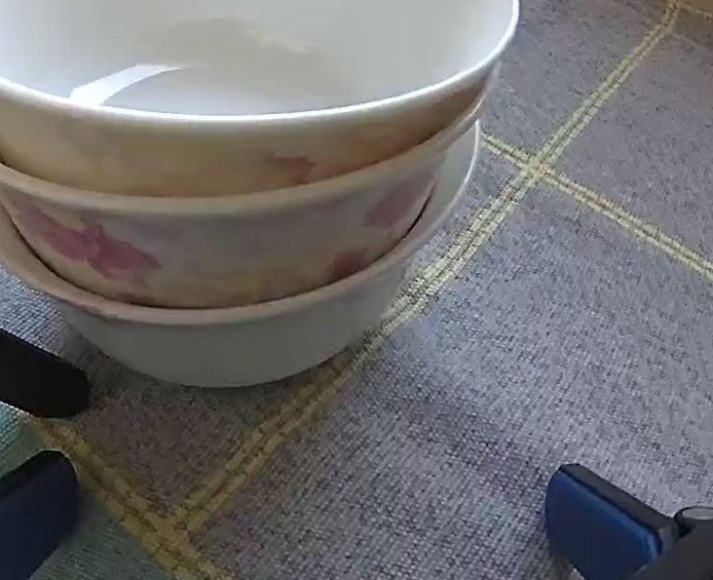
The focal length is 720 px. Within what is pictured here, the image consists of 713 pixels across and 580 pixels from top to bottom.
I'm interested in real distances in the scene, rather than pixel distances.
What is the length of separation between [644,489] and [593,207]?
3.61 inches

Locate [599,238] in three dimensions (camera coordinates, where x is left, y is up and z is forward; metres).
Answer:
(-0.071, 0.015, 0.203)

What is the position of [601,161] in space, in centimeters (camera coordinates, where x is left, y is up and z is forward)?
(-8.0, 4.2, 22.5)

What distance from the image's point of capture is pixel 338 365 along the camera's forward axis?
0.557 ft

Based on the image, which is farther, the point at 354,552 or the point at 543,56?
the point at 543,56

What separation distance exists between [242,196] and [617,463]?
11.1cm

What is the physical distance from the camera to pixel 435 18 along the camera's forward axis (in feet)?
0.47

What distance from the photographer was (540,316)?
0.18 m

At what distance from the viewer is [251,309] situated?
11.9cm

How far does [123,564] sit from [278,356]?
0.178 ft

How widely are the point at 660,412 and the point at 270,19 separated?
5.37 inches

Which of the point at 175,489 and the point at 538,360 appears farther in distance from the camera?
the point at 538,360

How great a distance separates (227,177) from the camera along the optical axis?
0.10 metres

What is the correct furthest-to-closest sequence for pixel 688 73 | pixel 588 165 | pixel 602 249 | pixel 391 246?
1. pixel 688 73
2. pixel 588 165
3. pixel 602 249
4. pixel 391 246

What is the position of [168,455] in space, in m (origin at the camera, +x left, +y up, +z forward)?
(0.041, -0.036, 0.151)

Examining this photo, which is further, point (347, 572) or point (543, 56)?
point (543, 56)

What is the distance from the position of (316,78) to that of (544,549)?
120 mm

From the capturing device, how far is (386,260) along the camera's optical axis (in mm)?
129

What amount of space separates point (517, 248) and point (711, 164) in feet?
0.31

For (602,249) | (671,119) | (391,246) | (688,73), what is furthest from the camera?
(688,73)

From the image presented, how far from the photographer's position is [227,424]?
0.516ft

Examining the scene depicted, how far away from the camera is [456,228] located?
20.1cm

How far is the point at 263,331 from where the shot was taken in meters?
0.13
